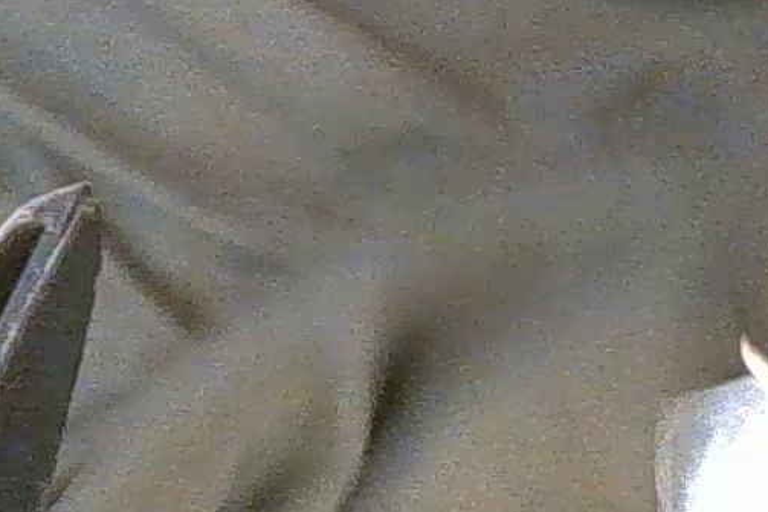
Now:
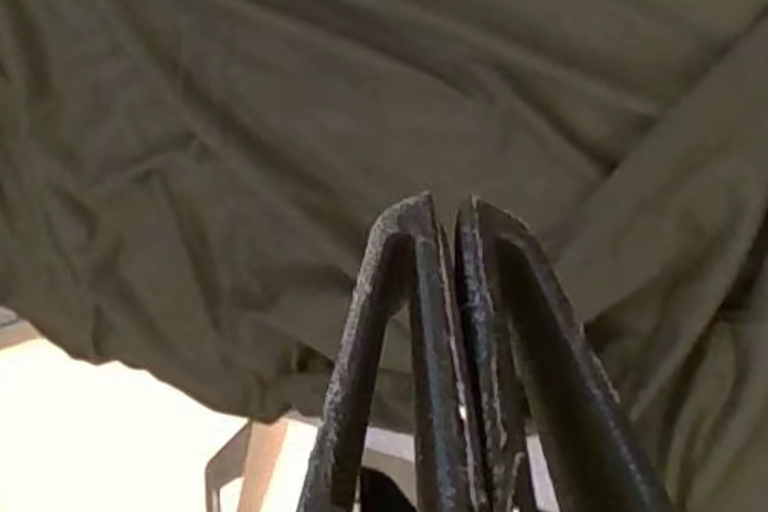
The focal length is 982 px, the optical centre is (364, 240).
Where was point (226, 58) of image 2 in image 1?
out of view
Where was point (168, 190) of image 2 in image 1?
out of view
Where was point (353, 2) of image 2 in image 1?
out of view
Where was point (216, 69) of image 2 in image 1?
out of view
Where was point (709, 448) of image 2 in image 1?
out of view
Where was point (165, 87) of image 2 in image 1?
out of view
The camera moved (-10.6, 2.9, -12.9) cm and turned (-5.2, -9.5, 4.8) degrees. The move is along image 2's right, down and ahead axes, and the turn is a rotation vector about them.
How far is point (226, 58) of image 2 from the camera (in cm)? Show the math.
Match in image 1: out of view, so can't triangulate
Depth by eye ≈ 48.6 cm
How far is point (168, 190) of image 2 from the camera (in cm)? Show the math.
Match in image 1: out of view, so can't triangulate
Depth by eye ≈ 52.6 cm
